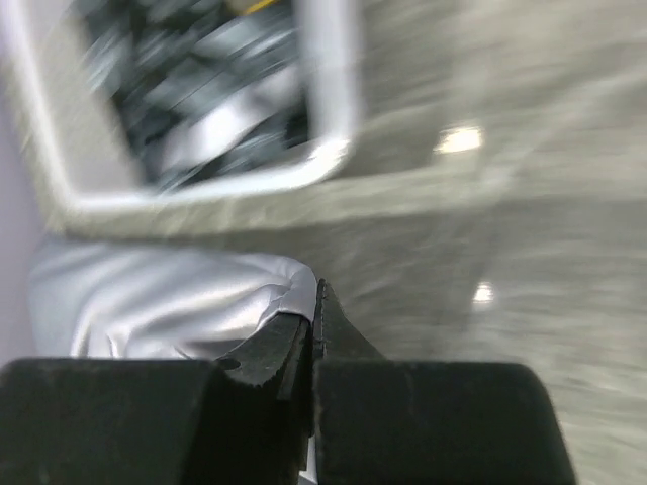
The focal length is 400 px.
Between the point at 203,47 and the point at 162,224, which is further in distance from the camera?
the point at 162,224

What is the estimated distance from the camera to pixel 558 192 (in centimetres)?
26.1

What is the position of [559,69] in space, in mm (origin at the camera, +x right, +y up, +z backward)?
(142, 107, -245)

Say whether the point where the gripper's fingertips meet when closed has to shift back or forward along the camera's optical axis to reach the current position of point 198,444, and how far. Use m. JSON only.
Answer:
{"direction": "back", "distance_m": 0.116}

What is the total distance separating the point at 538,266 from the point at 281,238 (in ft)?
0.752

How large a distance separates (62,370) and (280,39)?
0.851 feet

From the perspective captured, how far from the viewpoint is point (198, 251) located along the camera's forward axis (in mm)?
462

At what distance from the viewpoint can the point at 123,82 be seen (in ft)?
1.182

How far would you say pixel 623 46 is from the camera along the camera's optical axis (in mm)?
227

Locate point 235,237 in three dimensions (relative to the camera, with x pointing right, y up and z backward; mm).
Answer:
(-105, 3, -431)

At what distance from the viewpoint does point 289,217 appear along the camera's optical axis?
1.265ft

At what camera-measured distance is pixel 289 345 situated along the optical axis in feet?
0.283

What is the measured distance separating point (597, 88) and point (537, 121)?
0.036m

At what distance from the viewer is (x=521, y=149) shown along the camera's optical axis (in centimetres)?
26.7

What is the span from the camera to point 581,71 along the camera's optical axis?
239mm

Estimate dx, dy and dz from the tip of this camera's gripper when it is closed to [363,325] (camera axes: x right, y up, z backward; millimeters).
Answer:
(35, -61, -220)

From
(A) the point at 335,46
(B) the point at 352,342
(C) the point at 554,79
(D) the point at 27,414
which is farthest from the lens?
(C) the point at 554,79

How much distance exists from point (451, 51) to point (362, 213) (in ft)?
0.460

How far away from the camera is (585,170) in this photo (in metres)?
0.250

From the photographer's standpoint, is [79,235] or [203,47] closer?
[203,47]

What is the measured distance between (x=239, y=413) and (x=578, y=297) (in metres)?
0.287

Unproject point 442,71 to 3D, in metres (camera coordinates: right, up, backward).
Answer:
(0.079, 0.121, -0.282)

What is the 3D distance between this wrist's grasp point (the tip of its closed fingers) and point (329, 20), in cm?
14.8

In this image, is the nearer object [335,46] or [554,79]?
[335,46]

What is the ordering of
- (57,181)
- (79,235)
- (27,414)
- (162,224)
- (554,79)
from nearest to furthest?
1. (27,414)
2. (554,79)
3. (57,181)
4. (162,224)
5. (79,235)

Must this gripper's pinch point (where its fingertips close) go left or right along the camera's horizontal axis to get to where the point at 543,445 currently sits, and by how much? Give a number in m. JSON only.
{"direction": "right", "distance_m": 0.021}

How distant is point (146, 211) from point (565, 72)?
0.468 meters
